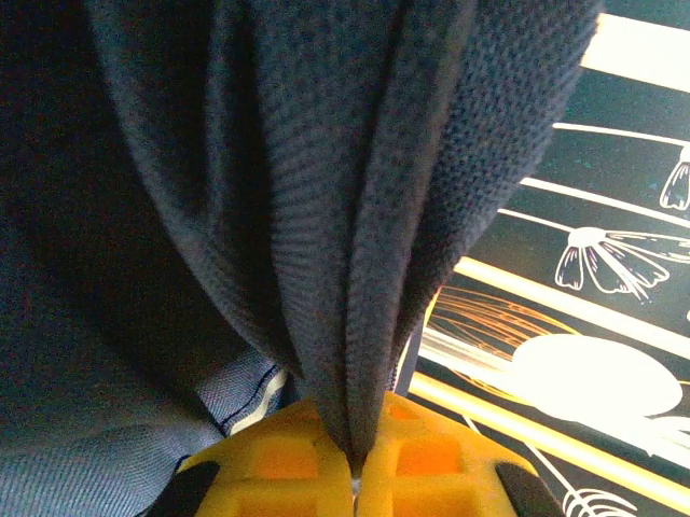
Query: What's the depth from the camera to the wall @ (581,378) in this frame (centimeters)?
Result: 74.2 cm.
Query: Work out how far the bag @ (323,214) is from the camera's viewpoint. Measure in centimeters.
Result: 6.0 cm.
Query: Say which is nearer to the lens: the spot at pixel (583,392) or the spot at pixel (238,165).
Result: The spot at pixel (238,165).
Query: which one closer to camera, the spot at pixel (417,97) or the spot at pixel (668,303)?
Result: The spot at pixel (417,97).
